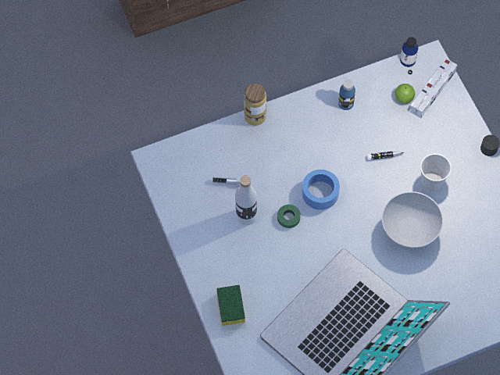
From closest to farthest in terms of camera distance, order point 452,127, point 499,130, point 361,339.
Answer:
point 361,339 < point 452,127 < point 499,130

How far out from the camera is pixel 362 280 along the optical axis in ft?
11.815

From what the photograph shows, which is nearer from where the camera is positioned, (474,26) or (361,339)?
(361,339)

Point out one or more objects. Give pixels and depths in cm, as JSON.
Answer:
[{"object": "bowl", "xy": [412, 219], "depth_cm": 369.1}]

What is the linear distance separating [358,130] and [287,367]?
76.9 centimetres

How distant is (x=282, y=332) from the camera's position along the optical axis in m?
3.536

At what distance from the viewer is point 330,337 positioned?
11.572 ft

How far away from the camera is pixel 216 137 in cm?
382.1

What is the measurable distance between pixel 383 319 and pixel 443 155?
51.1 centimetres

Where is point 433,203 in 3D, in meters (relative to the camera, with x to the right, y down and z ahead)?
(0.520, 0.045, 3.652)

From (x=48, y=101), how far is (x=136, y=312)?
3.051 feet

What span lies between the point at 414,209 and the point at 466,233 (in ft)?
0.534

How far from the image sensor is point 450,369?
4.414m

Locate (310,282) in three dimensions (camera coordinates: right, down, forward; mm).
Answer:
(170, 266, 3601)

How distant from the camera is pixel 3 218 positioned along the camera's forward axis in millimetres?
4681

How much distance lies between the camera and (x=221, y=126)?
3.837m

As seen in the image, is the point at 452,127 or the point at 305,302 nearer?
the point at 305,302

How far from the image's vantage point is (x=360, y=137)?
3.815 m
